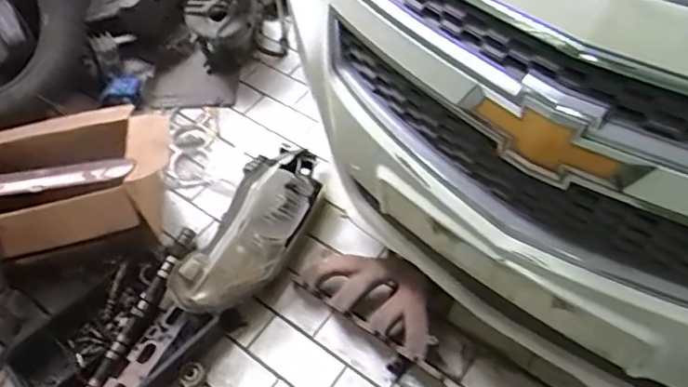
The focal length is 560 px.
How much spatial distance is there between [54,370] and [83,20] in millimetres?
963

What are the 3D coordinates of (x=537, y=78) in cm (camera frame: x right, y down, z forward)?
(24.1, -14.3, 69.9)

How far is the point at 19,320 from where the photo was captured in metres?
1.141

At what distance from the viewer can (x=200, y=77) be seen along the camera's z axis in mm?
1650

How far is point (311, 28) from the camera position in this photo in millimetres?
1011

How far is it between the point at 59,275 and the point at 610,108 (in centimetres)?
118.5

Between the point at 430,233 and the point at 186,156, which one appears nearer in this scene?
the point at 430,233

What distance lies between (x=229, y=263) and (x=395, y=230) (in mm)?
396

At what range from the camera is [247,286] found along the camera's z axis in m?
1.198

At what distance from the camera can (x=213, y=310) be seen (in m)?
1.161

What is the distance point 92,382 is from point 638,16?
1.099m

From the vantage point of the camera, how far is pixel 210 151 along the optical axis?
154.2 cm

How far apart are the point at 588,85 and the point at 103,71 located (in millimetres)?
1393

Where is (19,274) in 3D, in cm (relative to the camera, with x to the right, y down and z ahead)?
(-73.5, 18.4, 127.3)

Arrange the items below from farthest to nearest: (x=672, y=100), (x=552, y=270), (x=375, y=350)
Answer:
1. (x=375, y=350)
2. (x=552, y=270)
3. (x=672, y=100)

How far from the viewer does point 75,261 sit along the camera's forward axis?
1.290 metres

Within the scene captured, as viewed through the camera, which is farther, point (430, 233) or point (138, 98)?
point (138, 98)

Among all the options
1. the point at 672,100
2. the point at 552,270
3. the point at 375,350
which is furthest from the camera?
the point at 375,350

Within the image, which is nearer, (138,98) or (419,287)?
(419,287)

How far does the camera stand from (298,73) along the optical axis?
1.662m

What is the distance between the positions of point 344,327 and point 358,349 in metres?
0.057

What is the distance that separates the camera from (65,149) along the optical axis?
1260 millimetres

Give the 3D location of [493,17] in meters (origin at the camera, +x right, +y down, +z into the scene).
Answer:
(0.190, -0.224, 0.715)
